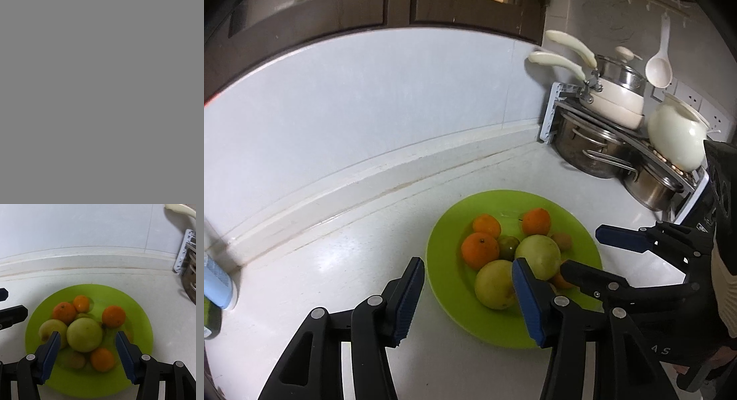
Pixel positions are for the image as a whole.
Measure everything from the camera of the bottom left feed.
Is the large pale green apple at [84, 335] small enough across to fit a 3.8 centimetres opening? Nope
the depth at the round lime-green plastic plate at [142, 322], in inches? 8.0 inches
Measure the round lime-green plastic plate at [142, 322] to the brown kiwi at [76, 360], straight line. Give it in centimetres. 13.0 centimetres
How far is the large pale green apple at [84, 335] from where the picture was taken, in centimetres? 15.3 centimetres
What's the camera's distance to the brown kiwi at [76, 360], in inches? 6.2 inches
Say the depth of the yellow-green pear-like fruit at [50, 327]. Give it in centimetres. 16.3 centimetres
